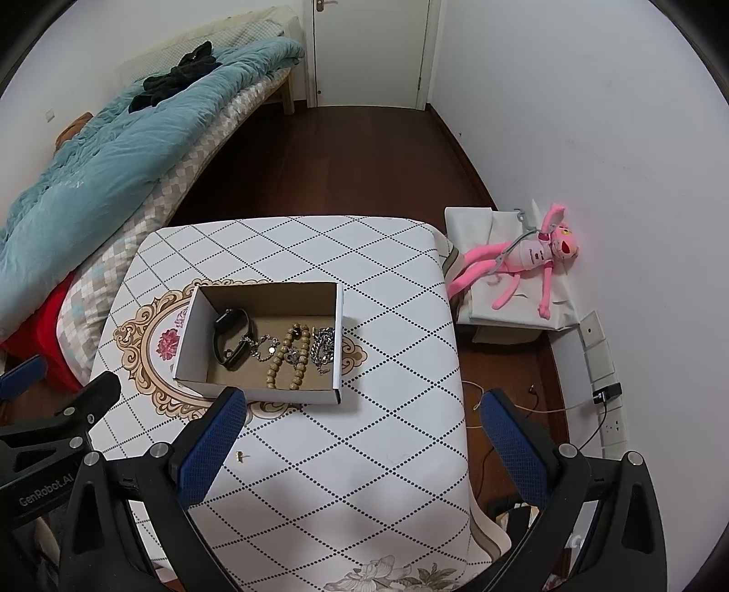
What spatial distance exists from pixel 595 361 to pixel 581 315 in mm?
133

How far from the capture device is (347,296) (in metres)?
0.377

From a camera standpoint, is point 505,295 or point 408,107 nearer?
point 505,295

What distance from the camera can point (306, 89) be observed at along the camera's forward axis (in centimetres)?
161.7

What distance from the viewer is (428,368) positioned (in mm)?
329

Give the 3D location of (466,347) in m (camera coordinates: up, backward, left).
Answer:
(-0.116, -0.809, -0.314)

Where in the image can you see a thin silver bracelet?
[262,344]

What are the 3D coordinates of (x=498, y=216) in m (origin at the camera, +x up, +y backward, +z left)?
(0.302, -0.801, -0.439)

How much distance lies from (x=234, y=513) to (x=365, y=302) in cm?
31.6

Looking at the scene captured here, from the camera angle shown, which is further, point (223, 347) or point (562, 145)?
point (562, 145)

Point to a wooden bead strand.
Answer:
(287, 358)

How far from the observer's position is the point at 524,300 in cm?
68.4

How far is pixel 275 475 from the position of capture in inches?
10.18

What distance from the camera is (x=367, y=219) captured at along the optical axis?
1.490 feet

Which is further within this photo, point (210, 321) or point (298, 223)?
point (298, 223)

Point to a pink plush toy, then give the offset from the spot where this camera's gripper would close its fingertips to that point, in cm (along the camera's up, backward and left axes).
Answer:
(529, 260), offset (17.2, -54.4, -45.9)

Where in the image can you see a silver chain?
[324,346]

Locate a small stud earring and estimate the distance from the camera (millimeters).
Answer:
[240, 454], 266 millimeters

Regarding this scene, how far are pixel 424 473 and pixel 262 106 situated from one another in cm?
240.4

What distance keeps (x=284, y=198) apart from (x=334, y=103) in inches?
50.19

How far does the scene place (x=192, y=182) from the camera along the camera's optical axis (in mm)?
620

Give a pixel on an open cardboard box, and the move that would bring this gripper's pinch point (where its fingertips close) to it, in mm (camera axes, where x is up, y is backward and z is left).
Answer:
(192,333), offset (9, -150, 197)

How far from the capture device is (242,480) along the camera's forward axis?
0.251 m
